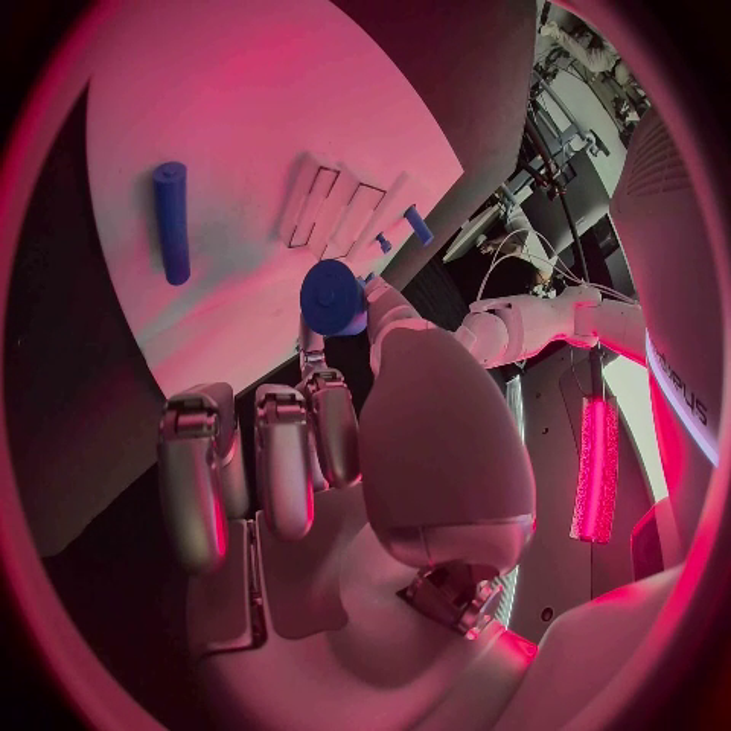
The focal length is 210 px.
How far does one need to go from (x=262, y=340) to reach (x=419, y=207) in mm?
253

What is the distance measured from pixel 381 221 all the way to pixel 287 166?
0.441 ft

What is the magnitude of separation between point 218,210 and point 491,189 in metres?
0.631

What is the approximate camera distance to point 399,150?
133 mm

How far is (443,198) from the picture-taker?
29.4cm

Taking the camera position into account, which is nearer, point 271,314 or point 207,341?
point 207,341

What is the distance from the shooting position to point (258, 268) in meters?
0.143

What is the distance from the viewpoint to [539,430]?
177.0 centimetres

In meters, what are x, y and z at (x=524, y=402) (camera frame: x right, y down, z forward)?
(2.172, 0.403, 2.172)

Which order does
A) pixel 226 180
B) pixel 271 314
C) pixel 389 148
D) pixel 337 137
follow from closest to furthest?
pixel 226 180 → pixel 337 137 → pixel 389 148 → pixel 271 314

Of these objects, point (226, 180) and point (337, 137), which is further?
point (337, 137)

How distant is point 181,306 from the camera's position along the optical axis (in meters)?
0.106

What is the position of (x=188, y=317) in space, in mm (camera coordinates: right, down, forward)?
(-126, -28, 117)

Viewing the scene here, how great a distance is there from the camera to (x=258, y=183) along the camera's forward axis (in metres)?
0.088

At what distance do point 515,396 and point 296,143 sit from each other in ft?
10.328

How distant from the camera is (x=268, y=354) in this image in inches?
11.78

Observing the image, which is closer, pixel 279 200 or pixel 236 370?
pixel 279 200

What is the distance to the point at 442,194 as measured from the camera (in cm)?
25.9

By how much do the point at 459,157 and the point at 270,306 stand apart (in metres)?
0.283

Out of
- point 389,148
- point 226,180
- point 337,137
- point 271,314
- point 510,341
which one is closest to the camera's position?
point 226,180

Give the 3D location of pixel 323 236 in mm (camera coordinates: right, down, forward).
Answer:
(-28, -79, 145)

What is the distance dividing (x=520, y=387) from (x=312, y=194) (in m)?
3.211

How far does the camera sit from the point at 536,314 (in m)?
0.315
